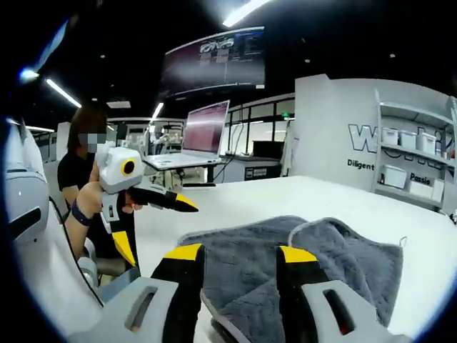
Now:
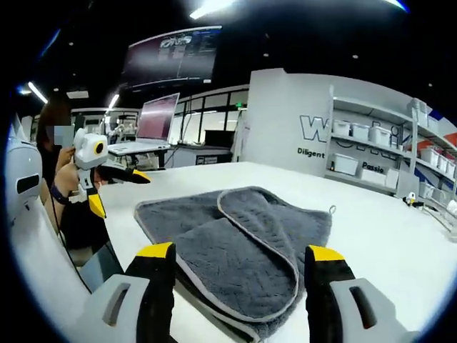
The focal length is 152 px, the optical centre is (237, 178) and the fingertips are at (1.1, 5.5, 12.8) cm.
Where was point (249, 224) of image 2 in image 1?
[328, 273]
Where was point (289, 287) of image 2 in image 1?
out of view
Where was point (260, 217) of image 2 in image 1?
[338, 262]
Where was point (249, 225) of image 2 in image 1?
[329, 275]
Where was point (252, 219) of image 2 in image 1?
[330, 264]
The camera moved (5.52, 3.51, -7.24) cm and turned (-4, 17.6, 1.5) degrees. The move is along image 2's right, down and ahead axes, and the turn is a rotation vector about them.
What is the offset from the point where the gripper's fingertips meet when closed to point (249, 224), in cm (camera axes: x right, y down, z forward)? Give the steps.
Same point in image 1: (328, 273)
Lens distortion: too large to triangulate
Depth ≈ 26.3 cm
Right of the camera ≈ 2.0 cm
Down from the camera ≈ 8.3 cm
Offset = (right, down, depth) - fingertips = (2.0, 8.3, 26.3) - (1.1, 5.5, 12.8) = (0.9, 2.8, 13.5) cm
Is that point where the fingertips would close? no
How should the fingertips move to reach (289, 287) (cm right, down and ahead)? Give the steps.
Same point in image 1: out of view, so can't triangulate
Depth ≈ 13.6 cm
Right of the camera ≈ 6.1 cm
Down from the camera ≈ 12.8 cm
Offset = (right, down, depth) - fingertips = (6.1, 12.8, 13.6) - (1.1, 5.5, 12.8) = (5.0, 7.3, 0.8) cm
Is that point where the fingertips would close? no
